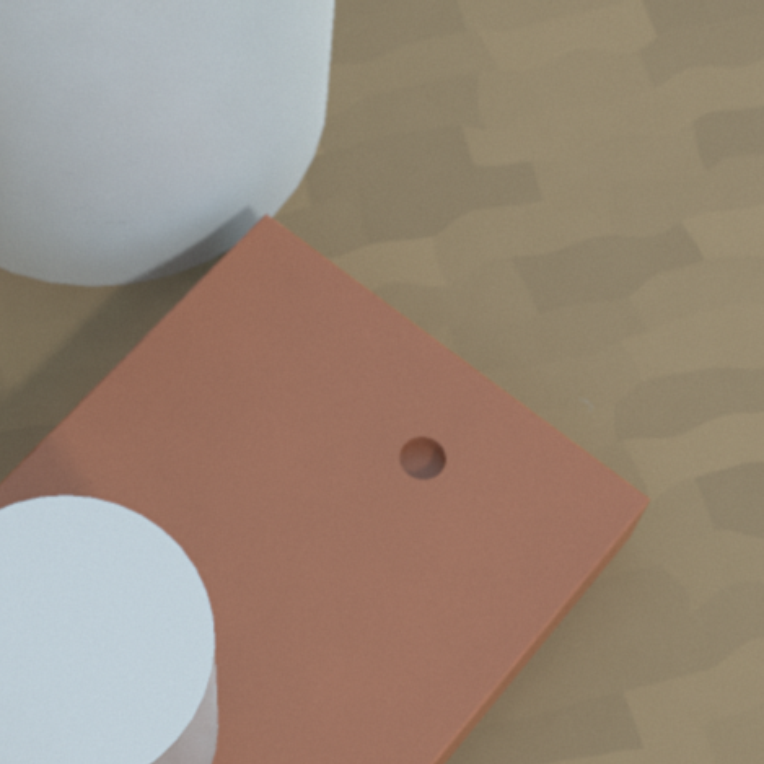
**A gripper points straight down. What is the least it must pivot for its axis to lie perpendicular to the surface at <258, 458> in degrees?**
Approximately 0°.

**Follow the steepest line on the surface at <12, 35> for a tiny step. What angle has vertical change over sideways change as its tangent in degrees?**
Approximately 90°.

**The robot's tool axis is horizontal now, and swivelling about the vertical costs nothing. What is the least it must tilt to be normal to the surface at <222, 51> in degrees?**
Approximately 0°.

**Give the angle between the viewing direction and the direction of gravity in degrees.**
Approximately 25°.

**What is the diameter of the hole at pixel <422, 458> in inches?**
Approximately 0.3 inches.

